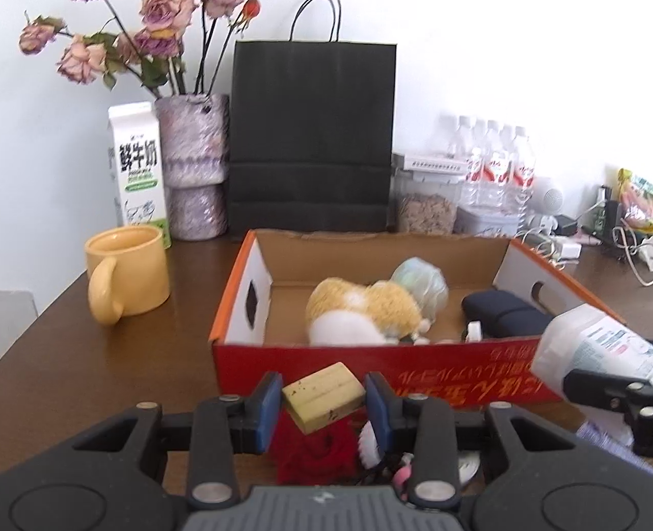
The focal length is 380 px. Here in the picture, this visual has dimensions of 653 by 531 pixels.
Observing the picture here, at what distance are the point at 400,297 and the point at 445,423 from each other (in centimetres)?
24.8

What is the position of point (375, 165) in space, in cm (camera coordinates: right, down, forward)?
(7.5, -15.5, 57.3)

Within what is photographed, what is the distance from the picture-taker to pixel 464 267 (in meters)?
0.454

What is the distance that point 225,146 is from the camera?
1.867 ft

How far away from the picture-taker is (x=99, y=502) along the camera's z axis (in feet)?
0.153

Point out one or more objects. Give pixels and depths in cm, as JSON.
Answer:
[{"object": "milk carton", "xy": [138, 171], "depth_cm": 50.0}, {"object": "cardboard box", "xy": [434, 370], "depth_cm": 23.2}, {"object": "table", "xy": [72, 355], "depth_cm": 30.0}, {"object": "plush toy", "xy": [362, 311], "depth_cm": 30.2}, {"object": "small yellow block", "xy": [324, 396], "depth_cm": 13.1}, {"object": "mug", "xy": [131, 273], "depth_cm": 35.6}]

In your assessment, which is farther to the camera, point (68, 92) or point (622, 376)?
point (68, 92)

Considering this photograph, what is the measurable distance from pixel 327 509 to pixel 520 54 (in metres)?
0.830

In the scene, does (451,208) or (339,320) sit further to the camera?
(451,208)

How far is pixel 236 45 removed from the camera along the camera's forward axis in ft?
1.648

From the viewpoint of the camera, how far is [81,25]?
20.68 inches

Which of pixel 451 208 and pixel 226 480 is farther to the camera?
pixel 451 208

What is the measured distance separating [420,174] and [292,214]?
0.209 meters

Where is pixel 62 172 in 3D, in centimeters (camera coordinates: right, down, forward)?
(-54.3, -20.0, 63.3)

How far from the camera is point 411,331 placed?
0.324m

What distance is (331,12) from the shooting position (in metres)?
0.571

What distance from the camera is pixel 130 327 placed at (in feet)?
1.166

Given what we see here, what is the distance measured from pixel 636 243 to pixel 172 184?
968mm
